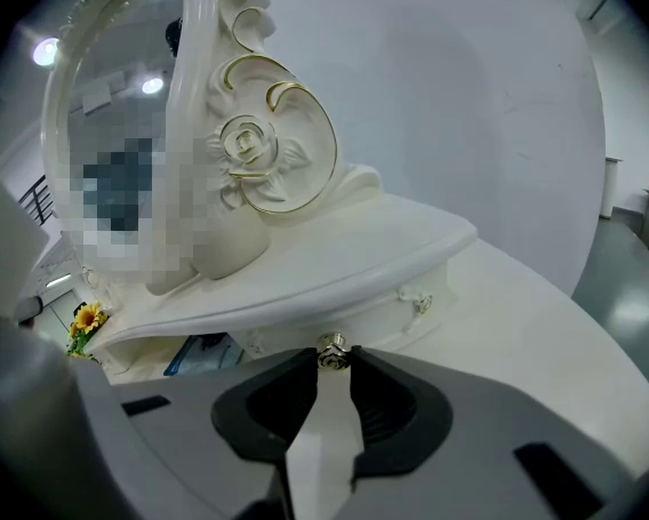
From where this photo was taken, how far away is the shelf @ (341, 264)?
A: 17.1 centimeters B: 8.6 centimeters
B
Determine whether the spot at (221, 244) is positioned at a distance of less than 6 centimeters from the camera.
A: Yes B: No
B
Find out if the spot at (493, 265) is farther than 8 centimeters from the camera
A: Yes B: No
A
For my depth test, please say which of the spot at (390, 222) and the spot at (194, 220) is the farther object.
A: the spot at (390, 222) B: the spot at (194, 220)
B
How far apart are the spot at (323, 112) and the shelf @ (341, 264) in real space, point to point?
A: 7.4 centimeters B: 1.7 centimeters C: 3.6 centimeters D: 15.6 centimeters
D
